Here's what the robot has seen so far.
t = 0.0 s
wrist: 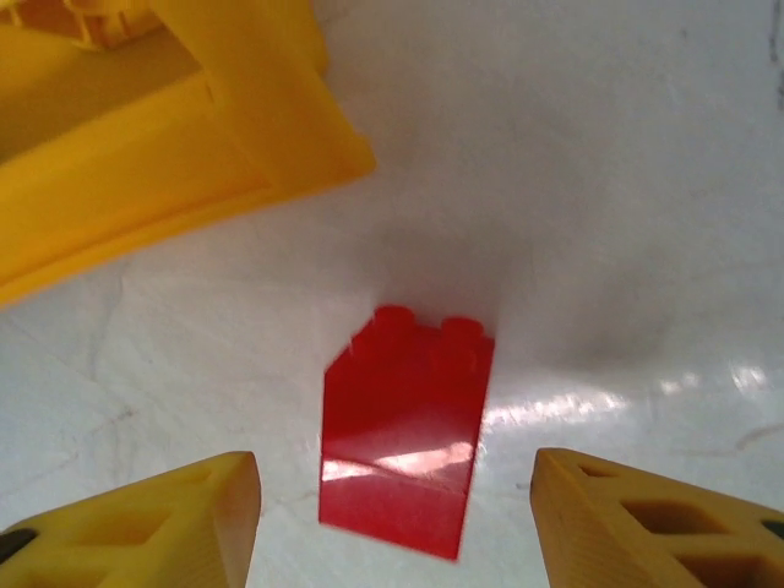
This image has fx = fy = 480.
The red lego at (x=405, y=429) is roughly 3.1 cm across.
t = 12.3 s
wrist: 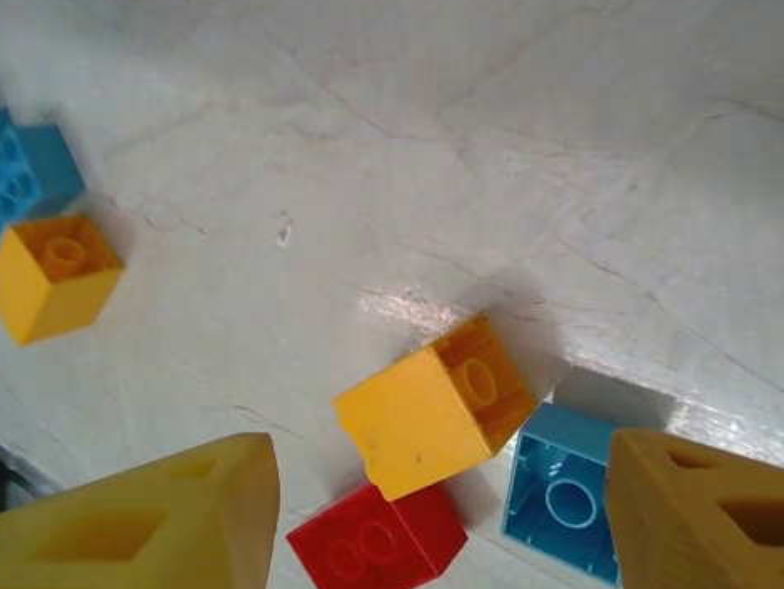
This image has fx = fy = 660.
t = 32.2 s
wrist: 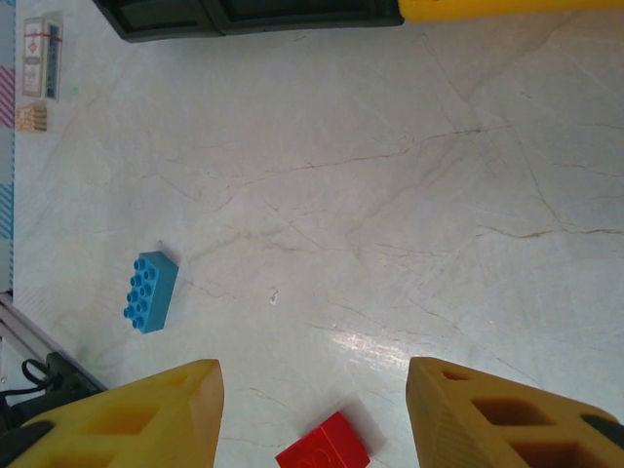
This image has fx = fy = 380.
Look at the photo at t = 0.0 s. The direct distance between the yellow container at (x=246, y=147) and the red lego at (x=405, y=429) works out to 5.7 cm.
